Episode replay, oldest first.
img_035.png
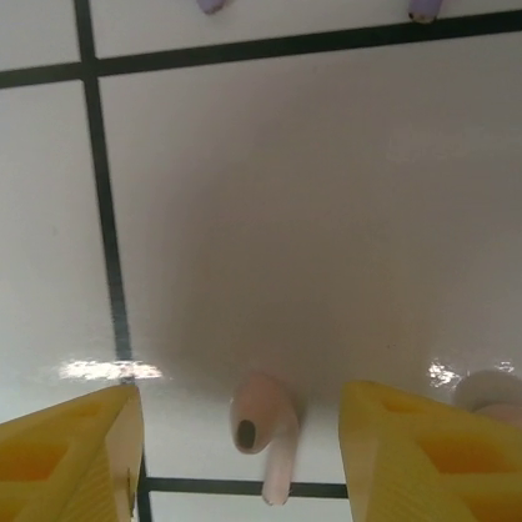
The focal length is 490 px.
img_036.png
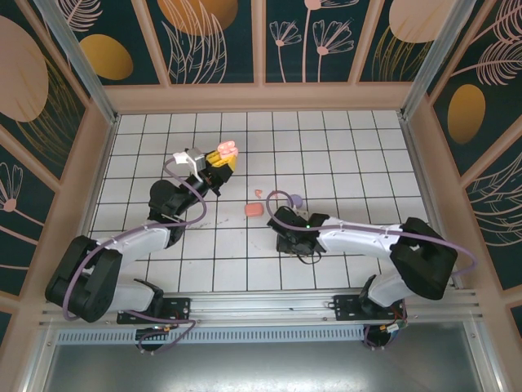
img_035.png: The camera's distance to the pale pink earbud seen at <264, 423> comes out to ten centimetres.
